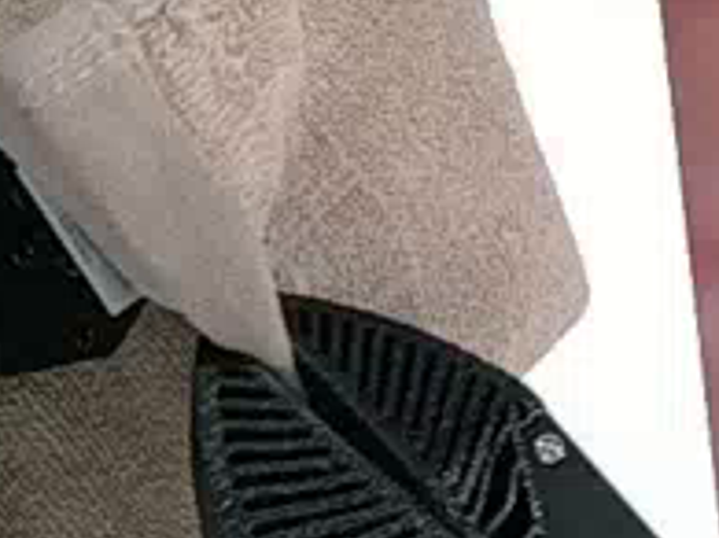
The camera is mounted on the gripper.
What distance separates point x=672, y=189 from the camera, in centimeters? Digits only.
45.2
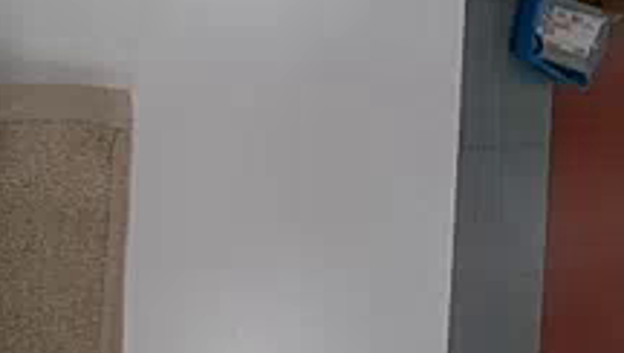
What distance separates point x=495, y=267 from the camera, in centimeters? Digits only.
198.9
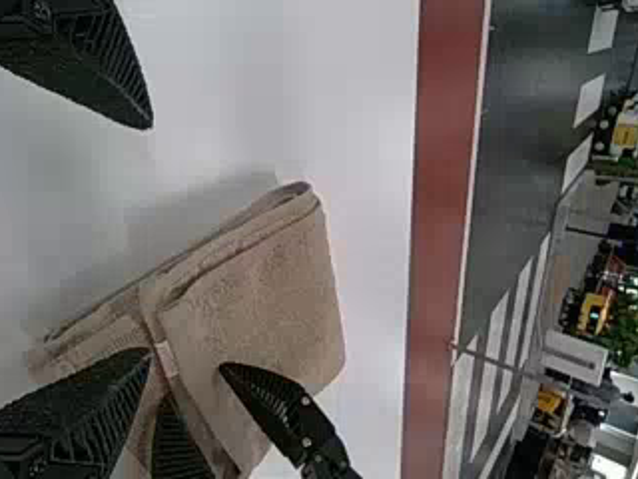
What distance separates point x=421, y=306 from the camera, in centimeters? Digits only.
289.2
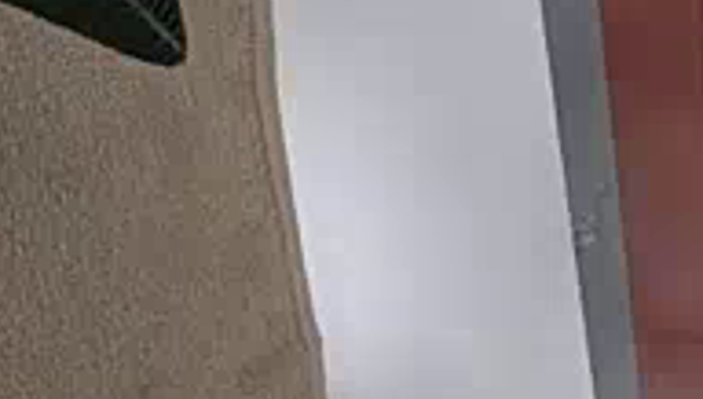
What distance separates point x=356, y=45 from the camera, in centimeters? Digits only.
37.6
